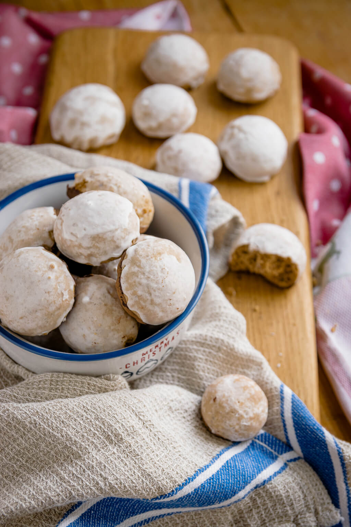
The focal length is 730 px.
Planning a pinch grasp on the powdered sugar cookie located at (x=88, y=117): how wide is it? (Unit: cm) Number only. 4.7
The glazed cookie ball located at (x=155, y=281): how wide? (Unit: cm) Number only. 4.4
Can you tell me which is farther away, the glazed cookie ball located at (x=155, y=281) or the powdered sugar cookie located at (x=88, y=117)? powdered sugar cookie
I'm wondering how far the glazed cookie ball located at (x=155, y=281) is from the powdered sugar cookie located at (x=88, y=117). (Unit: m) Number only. 0.204
